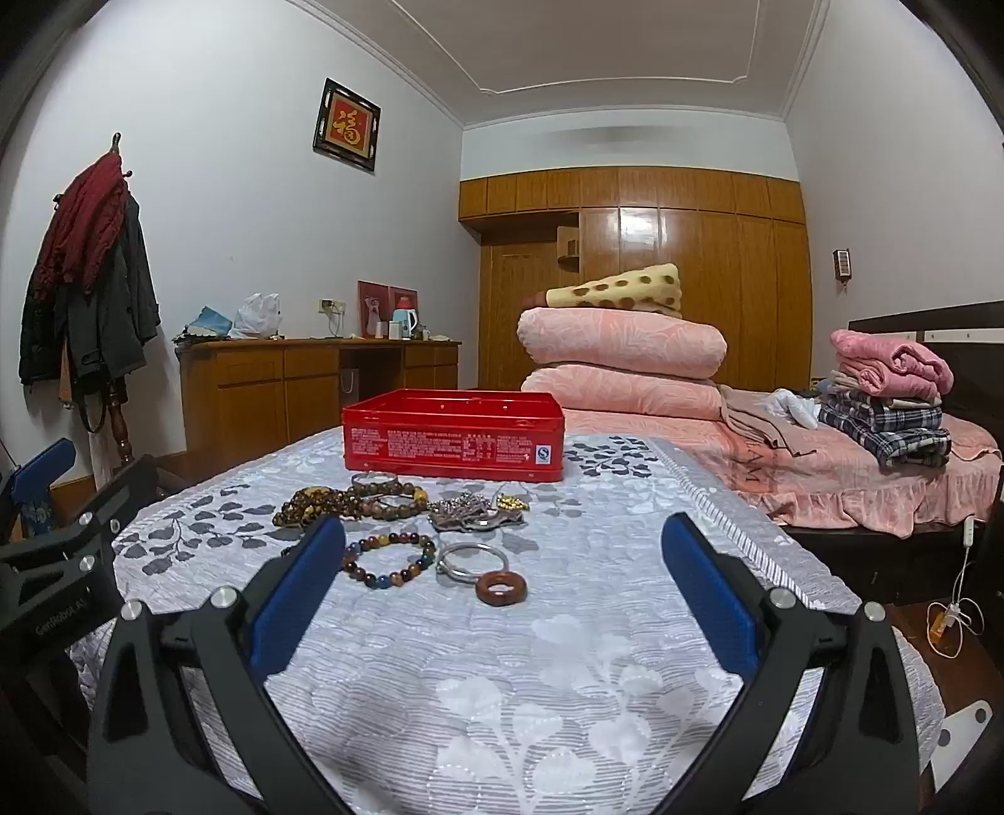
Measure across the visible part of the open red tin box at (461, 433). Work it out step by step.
Real size: about 23.8 cm
Opposite edges: (342, 428), (564, 439)
Size in pixels = sqrt((564 - 342)^2 + (439 - 428)^2) = 222 px
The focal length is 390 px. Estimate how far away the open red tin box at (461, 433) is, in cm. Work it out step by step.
Distance = focal length * real size / size in pixels = 390 * 23.8 / 222 = 41.8 cm
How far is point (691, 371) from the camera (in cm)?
102.8
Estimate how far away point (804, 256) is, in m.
2.56
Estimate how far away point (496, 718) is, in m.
0.11
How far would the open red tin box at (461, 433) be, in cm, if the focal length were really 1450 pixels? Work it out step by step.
Distance = focal length * real size / size in pixels = 1450 * 23.8 / 222 = 155.5 cm
